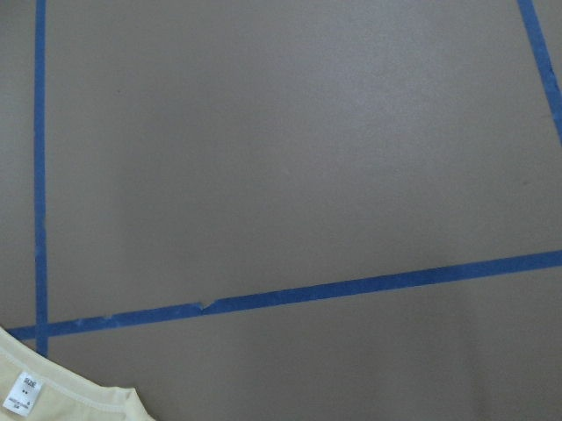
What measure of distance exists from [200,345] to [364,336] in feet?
0.374

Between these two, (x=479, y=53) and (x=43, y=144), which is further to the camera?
(x=43, y=144)

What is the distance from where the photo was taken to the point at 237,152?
312 millimetres

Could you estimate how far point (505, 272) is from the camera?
0.866 feet

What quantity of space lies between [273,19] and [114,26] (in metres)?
0.143

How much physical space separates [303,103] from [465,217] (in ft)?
0.469

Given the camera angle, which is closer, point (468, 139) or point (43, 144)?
point (468, 139)

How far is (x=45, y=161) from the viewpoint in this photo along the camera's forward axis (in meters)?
0.339

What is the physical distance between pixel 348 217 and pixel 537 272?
0.126 m

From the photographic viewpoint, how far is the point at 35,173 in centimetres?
33.8

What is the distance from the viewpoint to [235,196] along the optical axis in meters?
0.305

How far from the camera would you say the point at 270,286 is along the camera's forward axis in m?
0.287

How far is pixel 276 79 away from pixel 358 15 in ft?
0.271

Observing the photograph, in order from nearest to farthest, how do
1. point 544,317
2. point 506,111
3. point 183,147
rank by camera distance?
point 544,317
point 506,111
point 183,147

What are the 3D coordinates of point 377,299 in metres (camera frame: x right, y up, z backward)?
(0.064, -0.061, -0.273)

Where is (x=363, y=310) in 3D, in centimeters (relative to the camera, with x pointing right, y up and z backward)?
(5.5, -6.8, -27.3)

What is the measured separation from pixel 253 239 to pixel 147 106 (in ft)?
0.471

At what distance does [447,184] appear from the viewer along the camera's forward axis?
11.08 inches

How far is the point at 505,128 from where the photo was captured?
0.929 ft

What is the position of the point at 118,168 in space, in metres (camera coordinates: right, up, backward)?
(-0.131, 0.032, -0.326)

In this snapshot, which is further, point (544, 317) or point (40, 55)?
point (40, 55)

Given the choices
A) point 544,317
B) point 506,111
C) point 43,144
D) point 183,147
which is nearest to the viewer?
point 544,317

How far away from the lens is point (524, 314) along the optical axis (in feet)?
0.844
